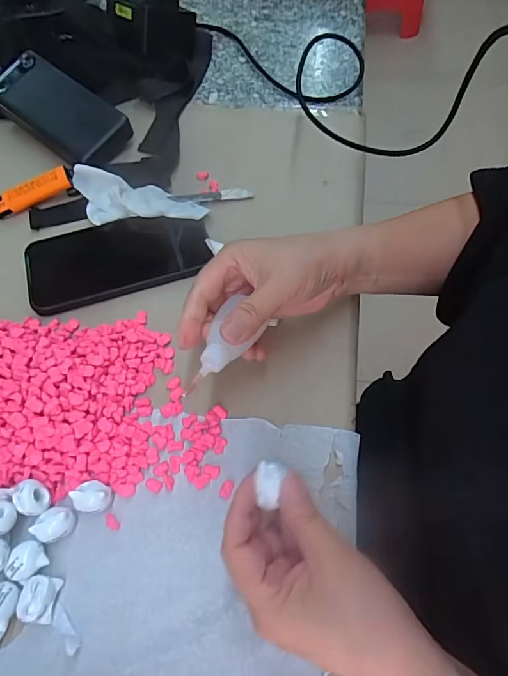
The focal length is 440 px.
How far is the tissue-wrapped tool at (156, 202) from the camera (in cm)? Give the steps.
Edge pixels: (72, 170), (251, 197)
Physical span parallel to the image plane ≈ 17.4 cm
Span in the image = √((251 − 72)² + (197 − 170)²) = 181 px
Depth = focal length × physical span / span in the image = 440 × 17.4 / 181 = 42.3 cm
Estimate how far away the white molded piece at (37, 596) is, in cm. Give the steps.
Edge pixels: (42, 574), (26, 623)
Physical span parallel to the image plane ≈ 3.2 cm
Span in the image = √((42 − 26)² + (623 − 574)²) = 52 px
Depth = focal length × physical span / span in the image = 440 × 3.2 / 52 = 27.1 cm
